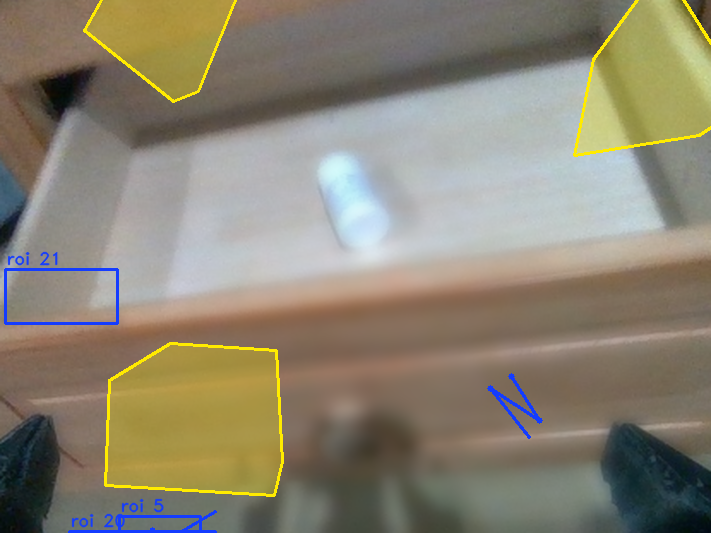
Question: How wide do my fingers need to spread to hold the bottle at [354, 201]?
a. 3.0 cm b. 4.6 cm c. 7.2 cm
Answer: a

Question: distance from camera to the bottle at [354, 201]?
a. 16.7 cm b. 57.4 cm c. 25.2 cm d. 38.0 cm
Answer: d

